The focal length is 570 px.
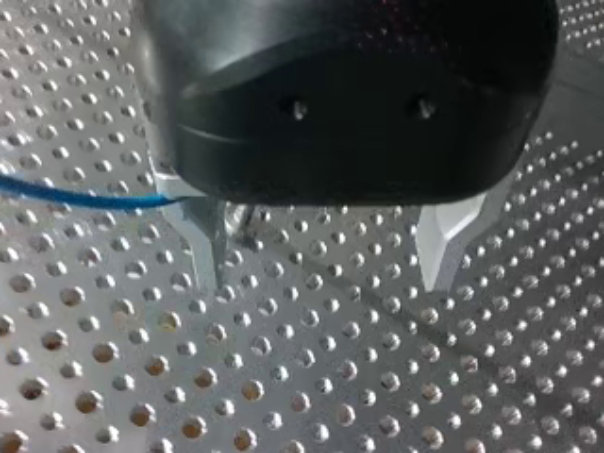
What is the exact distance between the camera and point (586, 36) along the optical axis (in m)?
0.507

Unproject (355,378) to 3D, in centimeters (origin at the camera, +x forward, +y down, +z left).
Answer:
(24.9, 6.6, -2.3)

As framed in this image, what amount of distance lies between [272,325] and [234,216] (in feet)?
0.183

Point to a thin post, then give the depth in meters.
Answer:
[238, 223], 0.271 meters

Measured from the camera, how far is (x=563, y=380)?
28.3 centimetres

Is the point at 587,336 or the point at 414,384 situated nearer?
the point at 414,384

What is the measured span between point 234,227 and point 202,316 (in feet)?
0.160

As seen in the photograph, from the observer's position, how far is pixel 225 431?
21.8 centimetres

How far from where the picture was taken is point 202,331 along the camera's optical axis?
239 mm

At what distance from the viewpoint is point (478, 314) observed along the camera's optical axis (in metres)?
0.291

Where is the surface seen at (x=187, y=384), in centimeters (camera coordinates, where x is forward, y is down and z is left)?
(22.4, 6.2, 4.5)

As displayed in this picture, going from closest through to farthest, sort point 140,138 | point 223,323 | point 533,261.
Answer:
point 223,323
point 140,138
point 533,261

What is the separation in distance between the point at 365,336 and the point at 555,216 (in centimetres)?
16.4

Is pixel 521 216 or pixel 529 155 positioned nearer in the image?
pixel 521 216

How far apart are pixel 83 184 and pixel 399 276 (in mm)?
158

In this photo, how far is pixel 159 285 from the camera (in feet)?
0.801

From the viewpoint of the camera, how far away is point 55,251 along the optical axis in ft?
0.781

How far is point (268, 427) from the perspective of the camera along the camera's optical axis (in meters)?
0.225

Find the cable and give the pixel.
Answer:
(16, 185)
